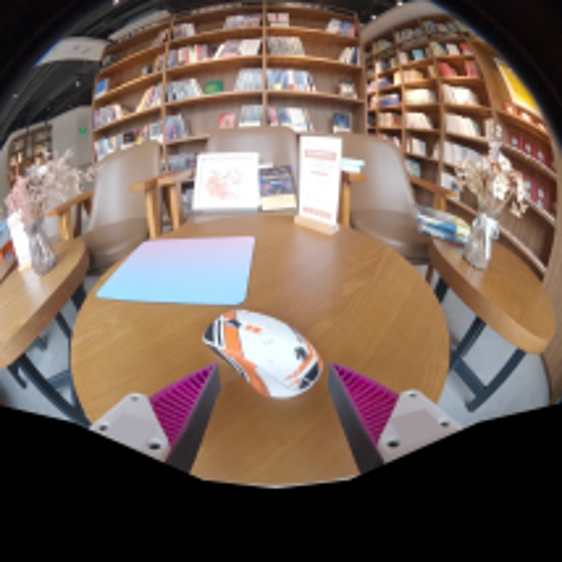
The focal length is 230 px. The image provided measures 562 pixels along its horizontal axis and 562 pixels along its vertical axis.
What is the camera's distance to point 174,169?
5.440 ft

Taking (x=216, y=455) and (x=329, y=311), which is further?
(x=329, y=311)

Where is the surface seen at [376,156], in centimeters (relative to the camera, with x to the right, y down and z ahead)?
(50.7, -65.4, 100.3)

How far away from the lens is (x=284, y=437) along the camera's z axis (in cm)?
16.0

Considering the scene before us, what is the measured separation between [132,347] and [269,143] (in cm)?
105.6

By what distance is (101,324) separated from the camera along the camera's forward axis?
0.809ft

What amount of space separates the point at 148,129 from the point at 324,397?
224.4 cm

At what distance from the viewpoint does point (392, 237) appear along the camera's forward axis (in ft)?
2.44

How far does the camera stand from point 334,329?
0.26 meters

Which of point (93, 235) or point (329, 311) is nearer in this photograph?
point (329, 311)

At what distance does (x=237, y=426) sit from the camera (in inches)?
6.54

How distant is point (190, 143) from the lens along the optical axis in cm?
173.5

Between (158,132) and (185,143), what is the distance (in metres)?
0.31

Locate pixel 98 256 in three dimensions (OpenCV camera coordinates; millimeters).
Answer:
(-656, -90, 627)

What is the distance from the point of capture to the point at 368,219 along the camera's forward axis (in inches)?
35.07

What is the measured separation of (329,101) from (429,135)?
1440 mm

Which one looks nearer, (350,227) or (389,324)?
(389,324)

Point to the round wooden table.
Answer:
(376, 290)

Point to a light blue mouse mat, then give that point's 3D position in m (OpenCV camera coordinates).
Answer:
[179, 269], at (-0.171, -0.020, 0.363)
